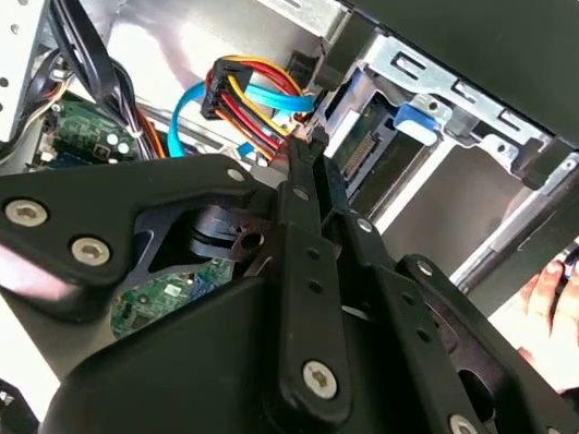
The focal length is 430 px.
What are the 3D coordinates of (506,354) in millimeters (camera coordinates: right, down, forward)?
(49, 31, 99)

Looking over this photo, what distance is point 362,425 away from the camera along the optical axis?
7.0 centimetres

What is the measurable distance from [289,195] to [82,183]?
5.5 cm

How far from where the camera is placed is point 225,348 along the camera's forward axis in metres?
0.07

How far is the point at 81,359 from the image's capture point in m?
0.06

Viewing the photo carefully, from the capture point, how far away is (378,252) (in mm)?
118

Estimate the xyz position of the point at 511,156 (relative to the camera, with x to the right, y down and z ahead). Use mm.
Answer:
(90, -25, 176)

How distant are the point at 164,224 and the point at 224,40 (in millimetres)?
237

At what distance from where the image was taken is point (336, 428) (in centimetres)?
6.1

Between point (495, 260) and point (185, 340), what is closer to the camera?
point (185, 340)

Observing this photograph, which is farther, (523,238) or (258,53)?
(258,53)

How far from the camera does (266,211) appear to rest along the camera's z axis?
0.12 meters

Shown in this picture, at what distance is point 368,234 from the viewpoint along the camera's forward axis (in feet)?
0.41

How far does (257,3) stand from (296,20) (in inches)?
6.74

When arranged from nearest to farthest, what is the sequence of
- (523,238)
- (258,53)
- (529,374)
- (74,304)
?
1. (74,304)
2. (529,374)
3. (523,238)
4. (258,53)

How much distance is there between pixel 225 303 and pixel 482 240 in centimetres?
16.6

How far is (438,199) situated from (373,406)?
0.703 ft

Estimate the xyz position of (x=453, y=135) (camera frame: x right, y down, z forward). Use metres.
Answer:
(0.066, -0.033, 0.176)

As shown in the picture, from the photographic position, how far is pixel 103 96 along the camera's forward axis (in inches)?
8.48

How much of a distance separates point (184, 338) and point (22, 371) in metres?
0.03

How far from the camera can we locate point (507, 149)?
17.5cm

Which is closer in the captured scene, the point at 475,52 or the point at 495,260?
the point at 475,52

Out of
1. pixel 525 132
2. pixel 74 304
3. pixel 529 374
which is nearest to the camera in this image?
pixel 74 304
